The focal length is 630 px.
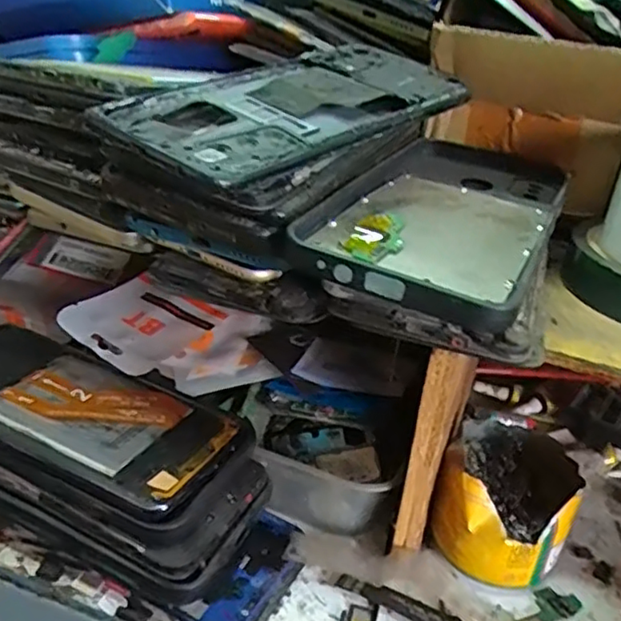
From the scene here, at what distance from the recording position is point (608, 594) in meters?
0.316

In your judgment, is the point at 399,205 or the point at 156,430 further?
the point at 156,430

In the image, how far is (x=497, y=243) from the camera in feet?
0.782

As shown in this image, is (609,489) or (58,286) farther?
(58,286)

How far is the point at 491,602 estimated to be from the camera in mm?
304

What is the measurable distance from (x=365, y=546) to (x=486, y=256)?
17.6 centimetres

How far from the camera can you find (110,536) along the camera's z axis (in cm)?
26.5

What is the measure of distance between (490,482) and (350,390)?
0.276ft

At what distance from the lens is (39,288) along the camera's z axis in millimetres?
462

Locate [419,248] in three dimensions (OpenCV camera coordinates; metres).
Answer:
(0.039, -0.022, 0.224)

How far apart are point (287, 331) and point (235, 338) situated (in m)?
0.032

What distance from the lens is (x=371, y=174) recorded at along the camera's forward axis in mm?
267

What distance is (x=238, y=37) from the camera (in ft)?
1.220

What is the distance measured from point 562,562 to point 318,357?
16.9 centimetres

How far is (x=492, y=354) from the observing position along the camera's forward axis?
214 millimetres

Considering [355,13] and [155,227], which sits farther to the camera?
[355,13]

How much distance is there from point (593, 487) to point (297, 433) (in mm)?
189

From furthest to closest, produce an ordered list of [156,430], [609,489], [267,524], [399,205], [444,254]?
[609,489]
[267,524]
[156,430]
[399,205]
[444,254]

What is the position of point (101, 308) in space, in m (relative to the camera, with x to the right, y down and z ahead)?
(-0.126, -0.001, 0.376)

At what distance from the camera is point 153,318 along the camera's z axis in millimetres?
377

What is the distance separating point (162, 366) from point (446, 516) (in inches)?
6.67

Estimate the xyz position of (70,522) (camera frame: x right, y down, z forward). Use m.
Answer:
(-0.108, 0.095, 0.281)

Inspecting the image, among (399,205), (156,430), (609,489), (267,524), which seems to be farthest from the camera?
(609,489)
